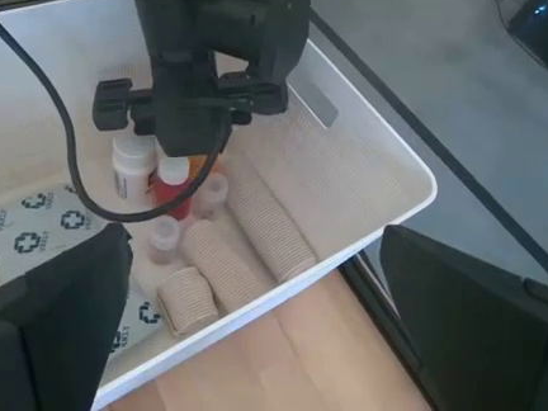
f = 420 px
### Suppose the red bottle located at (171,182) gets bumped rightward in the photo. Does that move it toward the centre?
yes

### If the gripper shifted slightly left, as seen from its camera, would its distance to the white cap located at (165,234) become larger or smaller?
smaller

